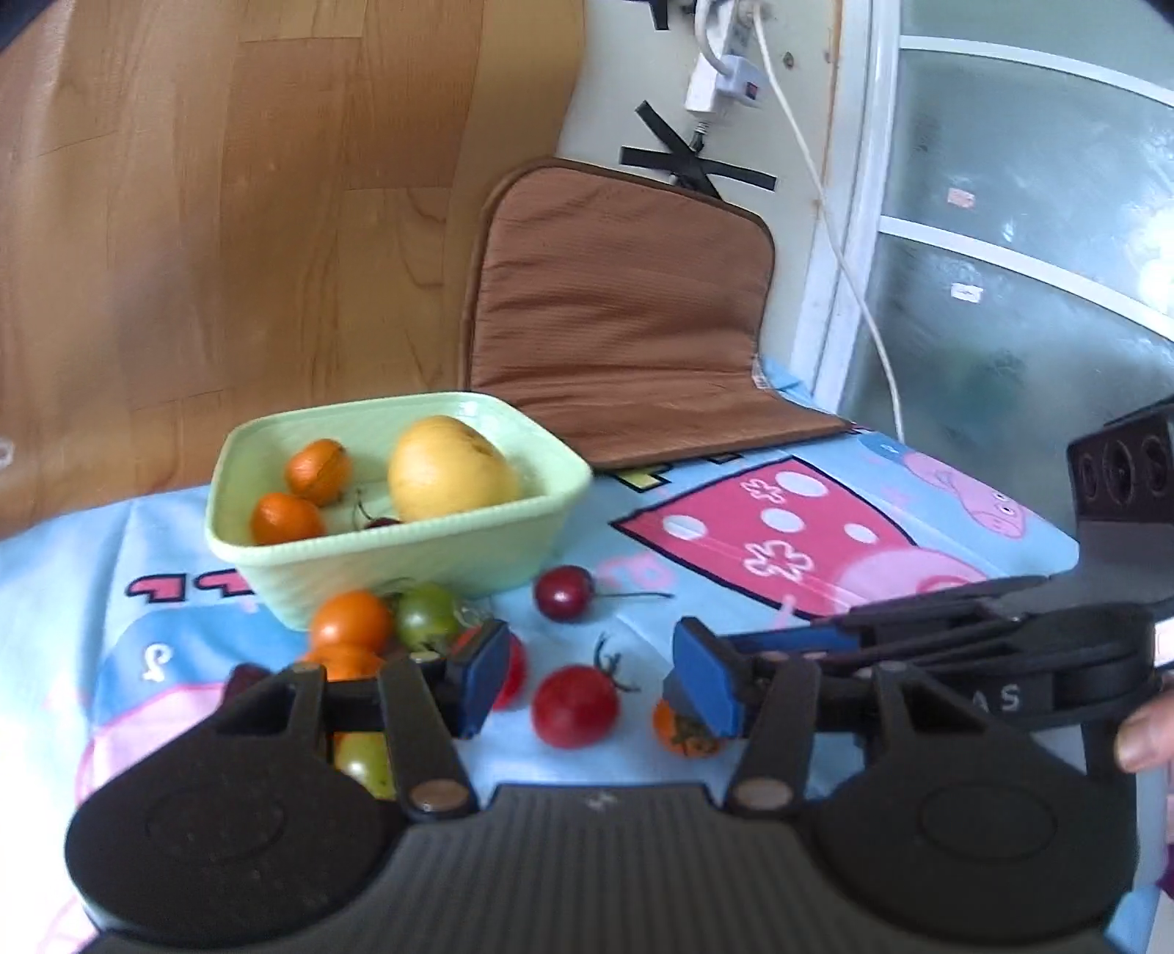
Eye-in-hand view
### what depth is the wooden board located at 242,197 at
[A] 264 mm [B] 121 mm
[A] 264 mm

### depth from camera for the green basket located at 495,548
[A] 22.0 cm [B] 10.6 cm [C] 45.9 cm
[A] 22.0 cm

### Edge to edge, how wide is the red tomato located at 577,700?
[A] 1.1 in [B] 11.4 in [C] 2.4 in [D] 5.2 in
[A] 1.1 in

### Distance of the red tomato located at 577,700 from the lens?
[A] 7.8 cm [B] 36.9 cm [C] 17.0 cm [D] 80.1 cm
[C] 17.0 cm

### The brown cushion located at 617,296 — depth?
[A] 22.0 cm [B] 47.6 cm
[B] 47.6 cm

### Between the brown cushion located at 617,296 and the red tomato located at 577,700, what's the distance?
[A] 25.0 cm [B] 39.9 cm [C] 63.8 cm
[B] 39.9 cm

